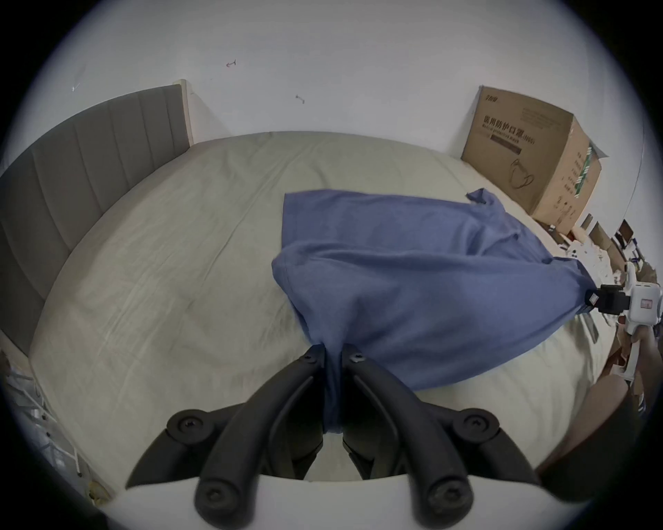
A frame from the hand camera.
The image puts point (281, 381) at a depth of 7.1 cm.
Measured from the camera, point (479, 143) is 70.9 cm away.
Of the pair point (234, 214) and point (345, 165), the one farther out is point (345, 165).
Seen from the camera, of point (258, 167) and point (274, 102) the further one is point (274, 102).
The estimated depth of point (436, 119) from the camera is 73.7 cm.
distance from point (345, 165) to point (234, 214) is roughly 31.1 cm
